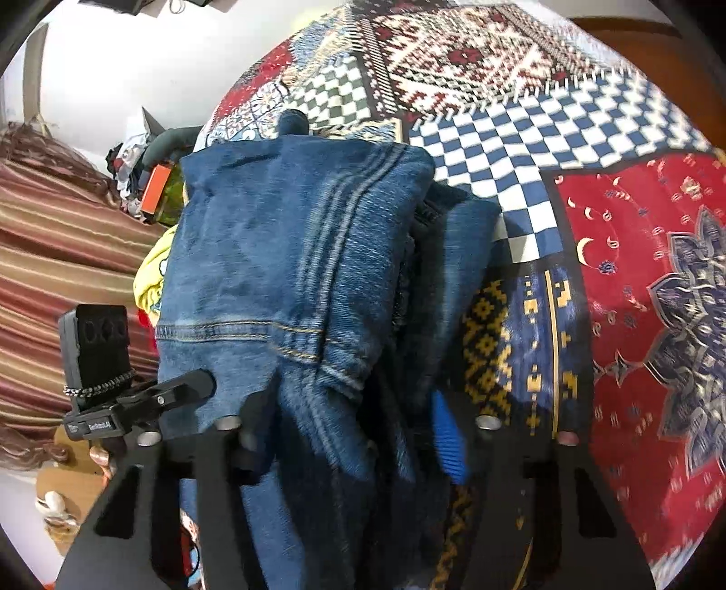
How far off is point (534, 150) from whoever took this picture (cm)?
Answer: 12.5cm
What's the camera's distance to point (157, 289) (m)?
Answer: 0.503m
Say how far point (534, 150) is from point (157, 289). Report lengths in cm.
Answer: 66.4cm
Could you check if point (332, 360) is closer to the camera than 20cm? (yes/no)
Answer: Yes
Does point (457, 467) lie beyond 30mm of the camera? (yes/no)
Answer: Yes
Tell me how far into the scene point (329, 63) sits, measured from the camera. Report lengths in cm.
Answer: 23.6cm
